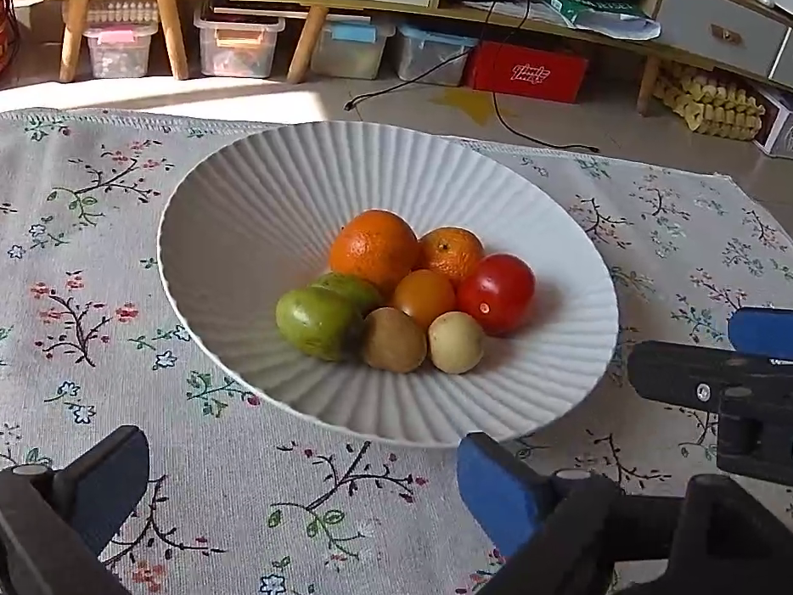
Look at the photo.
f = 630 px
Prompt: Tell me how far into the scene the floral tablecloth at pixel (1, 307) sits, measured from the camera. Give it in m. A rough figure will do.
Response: approx. 0.27 m

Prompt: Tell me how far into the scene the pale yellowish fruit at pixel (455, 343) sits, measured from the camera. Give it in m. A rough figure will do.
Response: approx. 0.25 m

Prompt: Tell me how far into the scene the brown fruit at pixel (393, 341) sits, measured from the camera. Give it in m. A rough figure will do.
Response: approx. 0.25 m

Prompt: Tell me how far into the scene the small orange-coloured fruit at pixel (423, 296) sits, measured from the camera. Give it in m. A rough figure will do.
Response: approx. 0.27 m

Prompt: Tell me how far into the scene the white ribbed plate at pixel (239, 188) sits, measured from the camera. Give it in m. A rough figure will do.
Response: approx. 0.31 m

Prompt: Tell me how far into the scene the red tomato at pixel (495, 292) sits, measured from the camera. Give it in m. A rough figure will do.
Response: approx. 0.26 m

